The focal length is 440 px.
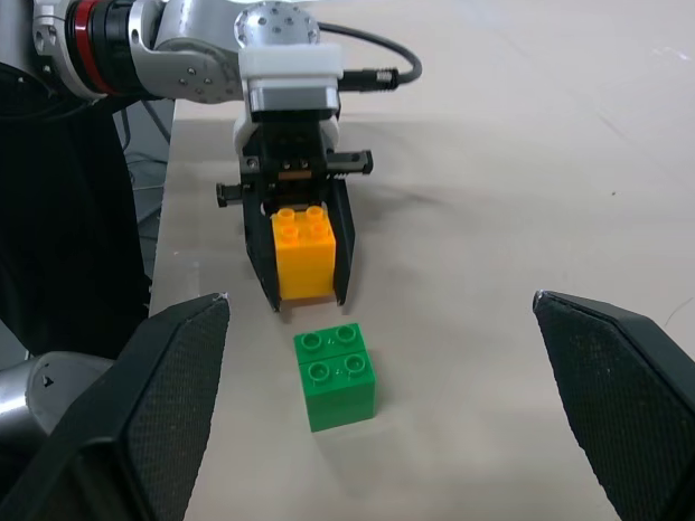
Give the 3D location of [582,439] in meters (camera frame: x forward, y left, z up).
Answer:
(0.083, -0.044, -0.034)

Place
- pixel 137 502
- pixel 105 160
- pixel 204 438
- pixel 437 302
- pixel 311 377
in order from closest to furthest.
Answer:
pixel 137 502 < pixel 204 438 < pixel 311 377 < pixel 437 302 < pixel 105 160

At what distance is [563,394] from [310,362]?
116mm

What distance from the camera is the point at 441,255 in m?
0.27

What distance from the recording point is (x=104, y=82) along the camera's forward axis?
0.897 ft

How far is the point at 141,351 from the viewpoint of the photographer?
0.226 feet

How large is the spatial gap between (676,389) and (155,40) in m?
0.29

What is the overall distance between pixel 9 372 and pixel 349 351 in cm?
32.4

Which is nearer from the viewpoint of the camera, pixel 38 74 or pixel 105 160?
pixel 38 74

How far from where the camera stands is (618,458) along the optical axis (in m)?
0.07

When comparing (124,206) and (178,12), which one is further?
(124,206)

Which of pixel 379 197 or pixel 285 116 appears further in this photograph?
pixel 379 197

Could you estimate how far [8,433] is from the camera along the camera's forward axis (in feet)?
1.06

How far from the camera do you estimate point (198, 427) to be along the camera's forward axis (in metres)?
0.08

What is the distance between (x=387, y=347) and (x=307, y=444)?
2.49 inches

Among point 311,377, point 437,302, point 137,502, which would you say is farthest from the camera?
point 437,302

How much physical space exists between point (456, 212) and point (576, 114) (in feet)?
0.62

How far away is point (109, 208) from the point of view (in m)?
0.79

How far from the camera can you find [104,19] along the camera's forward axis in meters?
0.26

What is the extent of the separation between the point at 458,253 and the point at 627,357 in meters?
0.21

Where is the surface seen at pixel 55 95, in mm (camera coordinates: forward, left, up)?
(281, 191, 108)

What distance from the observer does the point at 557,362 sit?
0.09 m

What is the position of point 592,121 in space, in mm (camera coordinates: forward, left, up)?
(386, -214, 122)
